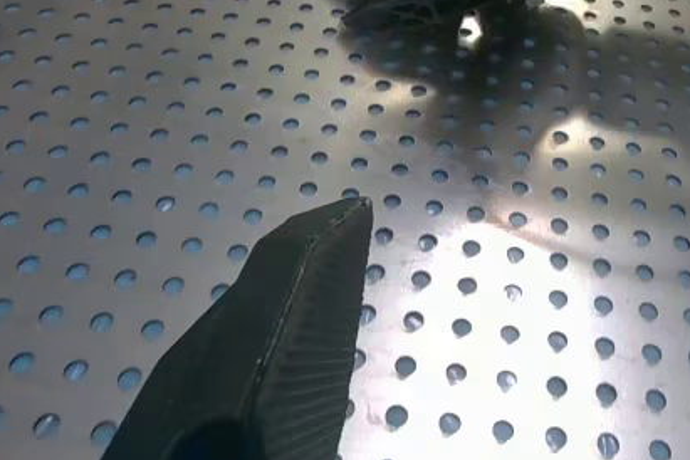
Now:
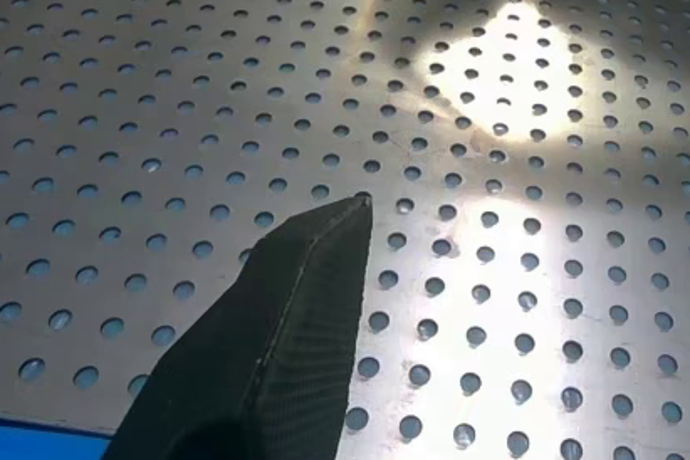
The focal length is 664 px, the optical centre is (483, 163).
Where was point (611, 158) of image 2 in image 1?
[637, 188]
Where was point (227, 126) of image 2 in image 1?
[242, 161]
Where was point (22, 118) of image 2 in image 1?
[32, 155]
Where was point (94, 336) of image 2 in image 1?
[111, 389]
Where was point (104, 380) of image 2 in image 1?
hidden
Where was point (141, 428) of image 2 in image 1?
on the gripper
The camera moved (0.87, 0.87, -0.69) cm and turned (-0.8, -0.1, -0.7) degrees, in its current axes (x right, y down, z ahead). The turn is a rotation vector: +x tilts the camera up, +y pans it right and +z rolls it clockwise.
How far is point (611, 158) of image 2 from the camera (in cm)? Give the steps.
Match in image 1: (637, 188)
Lens distortion: small
Corrected for the turn = (637, 188) rotated by (0.8, 0.1, 0.7) degrees = (638, 181)
Parallax in x = 638 − 611 = 27 px
Pixels from centre = 638 − 483 = 155 px
Depth = (focal length × move right − pixels from centre × move ahead) / parallax = (664 × 0.87 − 155 × (-0.69)) / 27 = (577.68 − (-106.95)) / 27 = 684.63 / 27 = 25.4 cm
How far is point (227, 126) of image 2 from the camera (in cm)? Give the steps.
Match in image 1: (242, 161)
Lens distortion: small
Corrected for the turn = (242, 161) rotated by (0.8, 0.1, 0.7) degrees = (243, 149)
Parallax in y = 149 − 126 = 23 px
Pixels from centre = 149 − 163 = -14 px
Depth = (focal length × move down − pixels from centre × move ahead) / parallax = (664 × 0.87 − (-14) × (-0.69)) / 23 = (577.68 − 9.66) / 23 = 568.02 / 23 = 24.7 cm
